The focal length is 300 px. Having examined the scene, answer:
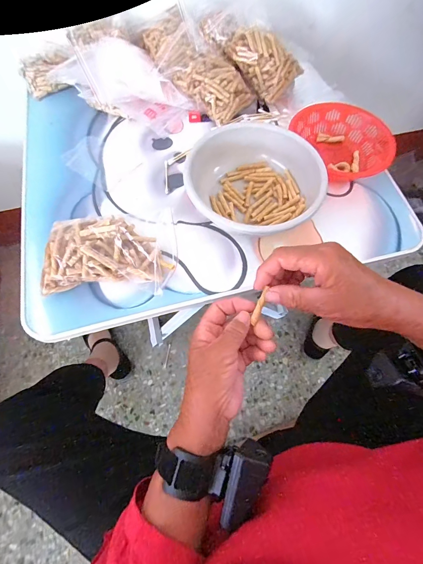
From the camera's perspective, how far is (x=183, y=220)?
0.447 metres

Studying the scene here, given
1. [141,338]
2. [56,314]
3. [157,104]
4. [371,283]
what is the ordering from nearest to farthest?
1. [371,283]
2. [56,314]
3. [157,104]
4. [141,338]

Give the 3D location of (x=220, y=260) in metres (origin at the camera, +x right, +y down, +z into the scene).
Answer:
(0.013, -0.031, 0.424)

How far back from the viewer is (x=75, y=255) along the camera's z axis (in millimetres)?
371

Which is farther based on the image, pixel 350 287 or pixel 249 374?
pixel 249 374

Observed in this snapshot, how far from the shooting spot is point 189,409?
268mm

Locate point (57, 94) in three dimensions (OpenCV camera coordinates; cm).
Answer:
(-30.4, -36.9, 58.5)

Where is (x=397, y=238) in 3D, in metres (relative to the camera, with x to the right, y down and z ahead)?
(0.281, -0.066, 0.449)

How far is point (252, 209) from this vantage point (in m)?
0.449

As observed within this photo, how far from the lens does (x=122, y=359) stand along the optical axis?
2.835 feet

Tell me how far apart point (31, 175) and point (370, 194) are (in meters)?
0.560

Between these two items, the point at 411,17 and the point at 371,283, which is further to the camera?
the point at 411,17

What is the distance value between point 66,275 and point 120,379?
21.70 inches

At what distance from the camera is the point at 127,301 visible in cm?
40.0

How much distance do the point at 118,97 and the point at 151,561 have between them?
2.037ft

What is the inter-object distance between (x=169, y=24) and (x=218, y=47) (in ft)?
0.343

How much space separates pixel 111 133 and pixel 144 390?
649 millimetres

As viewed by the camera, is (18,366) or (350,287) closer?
(350,287)

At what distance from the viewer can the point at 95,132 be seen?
544mm

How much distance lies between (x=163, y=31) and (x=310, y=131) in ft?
1.081

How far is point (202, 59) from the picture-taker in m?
0.522

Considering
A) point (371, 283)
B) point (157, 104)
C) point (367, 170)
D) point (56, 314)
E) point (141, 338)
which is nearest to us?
point (371, 283)

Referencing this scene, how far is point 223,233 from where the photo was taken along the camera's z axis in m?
0.437
